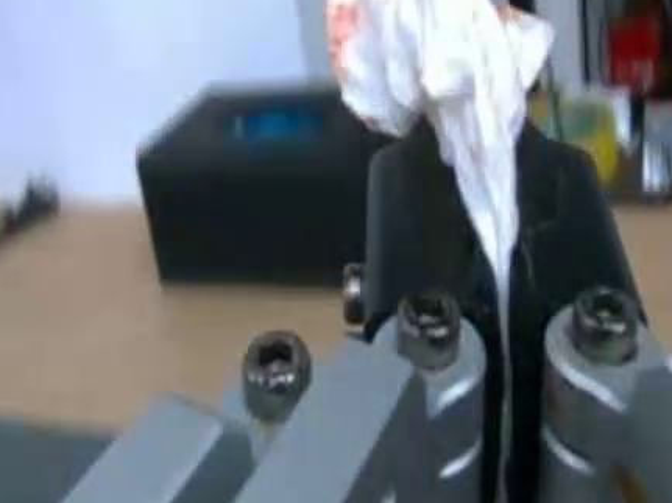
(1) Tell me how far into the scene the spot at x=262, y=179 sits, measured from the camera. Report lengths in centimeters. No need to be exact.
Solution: 59 cm.
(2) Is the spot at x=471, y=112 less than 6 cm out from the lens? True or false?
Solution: False.
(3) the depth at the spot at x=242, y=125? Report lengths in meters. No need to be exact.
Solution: 0.65 m.
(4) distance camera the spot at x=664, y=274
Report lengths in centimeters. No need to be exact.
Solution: 54 cm.
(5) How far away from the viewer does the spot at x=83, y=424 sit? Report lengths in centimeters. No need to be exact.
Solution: 55 cm.
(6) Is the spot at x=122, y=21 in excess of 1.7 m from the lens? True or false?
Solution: False.
